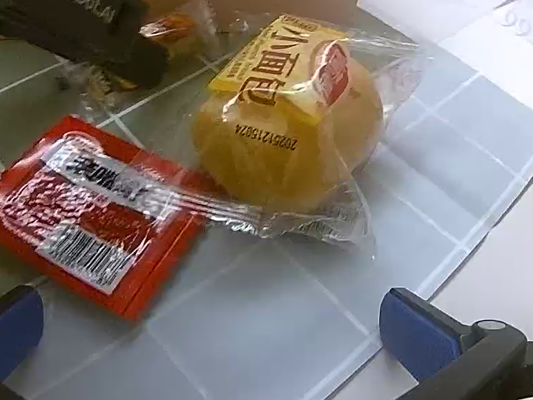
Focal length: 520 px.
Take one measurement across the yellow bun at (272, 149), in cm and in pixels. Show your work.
Real size ≈ 6.4 cm
Opposite edges: (203, 167), (382, 123)
Size in pixels = √((382 - 203)² + (167 - 123)²) = 184 px
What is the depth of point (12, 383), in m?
0.137
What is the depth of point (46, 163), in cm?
18.2
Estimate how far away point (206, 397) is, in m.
0.136
